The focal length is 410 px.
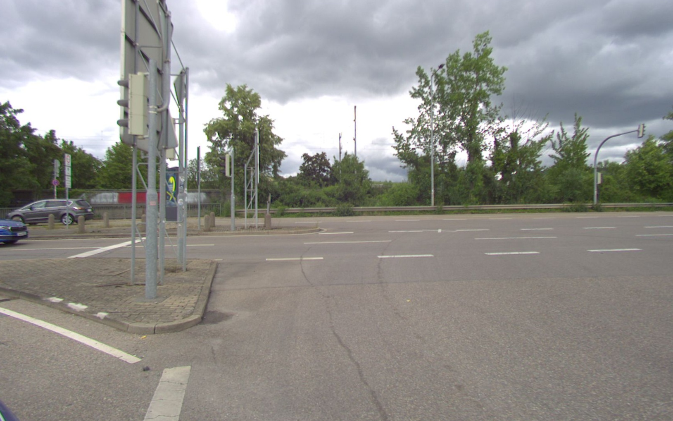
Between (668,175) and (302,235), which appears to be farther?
(668,175)

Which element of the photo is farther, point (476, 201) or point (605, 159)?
point (605, 159)

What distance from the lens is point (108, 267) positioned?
8.19 meters

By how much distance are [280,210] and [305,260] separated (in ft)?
69.8

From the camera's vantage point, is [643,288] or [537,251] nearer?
[643,288]

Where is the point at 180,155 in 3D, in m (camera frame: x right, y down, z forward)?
(-3.60, -1.23, 9.35)

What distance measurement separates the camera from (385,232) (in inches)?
641

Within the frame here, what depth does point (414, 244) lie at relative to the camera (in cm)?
1262

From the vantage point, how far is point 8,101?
2894cm

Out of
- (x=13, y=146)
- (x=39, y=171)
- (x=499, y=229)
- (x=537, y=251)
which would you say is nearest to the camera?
(x=537, y=251)

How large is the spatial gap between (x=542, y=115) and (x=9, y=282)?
4084 centimetres

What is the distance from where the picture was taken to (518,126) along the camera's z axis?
36285 mm

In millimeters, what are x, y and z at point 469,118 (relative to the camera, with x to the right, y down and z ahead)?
(10991, -7397, 34463)

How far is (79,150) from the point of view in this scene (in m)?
48.3

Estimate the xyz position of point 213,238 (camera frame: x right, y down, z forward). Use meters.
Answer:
(-4.58, 1.00, 15.23)

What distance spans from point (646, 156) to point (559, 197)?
30.2 ft

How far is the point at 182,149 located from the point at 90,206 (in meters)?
20.6

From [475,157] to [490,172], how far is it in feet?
7.01

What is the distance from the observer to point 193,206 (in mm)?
37799

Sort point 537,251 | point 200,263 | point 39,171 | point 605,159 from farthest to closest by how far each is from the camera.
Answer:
point 605,159
point 39,171
point 537,251
point 200,263

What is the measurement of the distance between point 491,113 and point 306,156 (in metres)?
22.1

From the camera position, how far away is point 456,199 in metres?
35.2

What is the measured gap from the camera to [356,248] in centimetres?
1213
